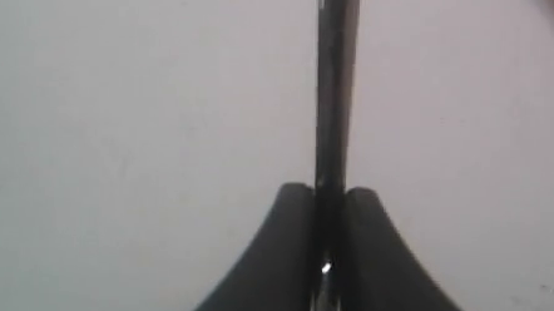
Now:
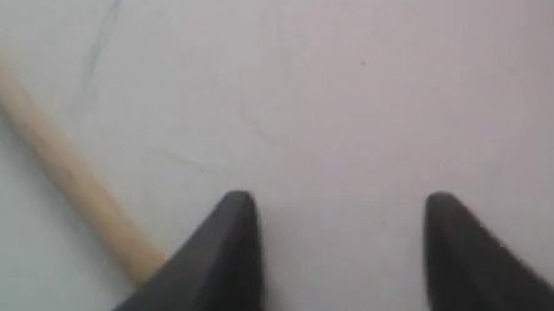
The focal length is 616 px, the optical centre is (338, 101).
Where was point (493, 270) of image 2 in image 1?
on the gripper
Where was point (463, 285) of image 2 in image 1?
on the gripper
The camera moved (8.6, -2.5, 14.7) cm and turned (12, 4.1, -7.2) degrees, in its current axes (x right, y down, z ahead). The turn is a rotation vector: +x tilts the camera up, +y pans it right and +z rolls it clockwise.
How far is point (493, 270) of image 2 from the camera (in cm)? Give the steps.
In image 1: it moves with the camera, so can't triangulate
Depth ≈ 9.8 cm
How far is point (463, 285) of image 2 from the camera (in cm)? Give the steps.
In image 1: it moves with the camera, so can't triangulate
Depth ≈ 9.7 cm
